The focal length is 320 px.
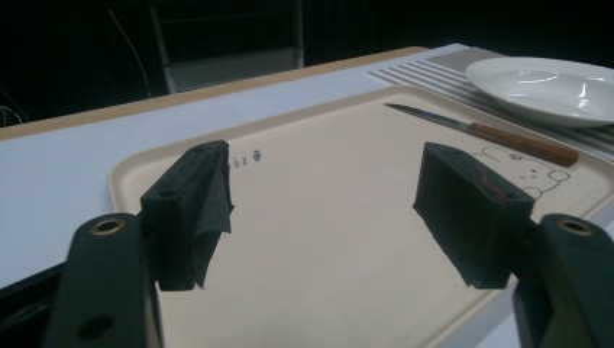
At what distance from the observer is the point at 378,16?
1.904 m

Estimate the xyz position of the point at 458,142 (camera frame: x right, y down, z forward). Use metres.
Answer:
(0.157, -0.033, 0.326)

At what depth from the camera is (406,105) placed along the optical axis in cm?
40.2

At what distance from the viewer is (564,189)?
0.865 feet

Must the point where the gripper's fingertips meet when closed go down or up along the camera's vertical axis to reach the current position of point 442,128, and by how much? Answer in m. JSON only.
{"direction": "up", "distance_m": 0.047}

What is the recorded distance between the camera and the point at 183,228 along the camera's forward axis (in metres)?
0.077

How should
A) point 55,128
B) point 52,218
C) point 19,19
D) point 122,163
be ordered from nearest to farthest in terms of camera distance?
point 52,218 < point 122,163 < point 55,128 < point 19,19

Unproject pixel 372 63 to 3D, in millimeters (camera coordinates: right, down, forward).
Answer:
(121, -206, 580)

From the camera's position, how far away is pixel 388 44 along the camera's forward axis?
71.49 inches

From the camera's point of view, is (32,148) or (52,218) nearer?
(52,218)

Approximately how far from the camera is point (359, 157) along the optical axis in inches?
12.01

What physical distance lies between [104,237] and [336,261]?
15.6 centimetres

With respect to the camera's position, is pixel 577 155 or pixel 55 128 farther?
pixel 55 128

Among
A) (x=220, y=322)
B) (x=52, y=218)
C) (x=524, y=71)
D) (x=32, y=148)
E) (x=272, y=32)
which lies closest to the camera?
(x=220, y=322)

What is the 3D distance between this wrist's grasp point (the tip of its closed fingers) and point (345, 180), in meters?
0.170

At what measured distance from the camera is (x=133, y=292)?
5.5 cm

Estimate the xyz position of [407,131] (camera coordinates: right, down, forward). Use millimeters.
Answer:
(111, -48, 348)

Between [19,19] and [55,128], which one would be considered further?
[19,19]

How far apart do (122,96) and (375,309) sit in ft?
5.631

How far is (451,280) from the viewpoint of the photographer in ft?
0.632

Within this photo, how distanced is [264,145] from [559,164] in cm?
28.3

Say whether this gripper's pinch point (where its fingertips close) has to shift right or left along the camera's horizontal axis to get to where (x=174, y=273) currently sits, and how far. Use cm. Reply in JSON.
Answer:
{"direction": "left", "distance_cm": 3.9}

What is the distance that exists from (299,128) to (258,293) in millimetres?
207

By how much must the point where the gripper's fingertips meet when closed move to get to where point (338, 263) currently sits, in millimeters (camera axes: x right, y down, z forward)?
(15, 62, 96)

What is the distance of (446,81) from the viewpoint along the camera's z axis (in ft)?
1.580

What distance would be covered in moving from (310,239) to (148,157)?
18.0 centimetres

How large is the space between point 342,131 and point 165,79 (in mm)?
1511
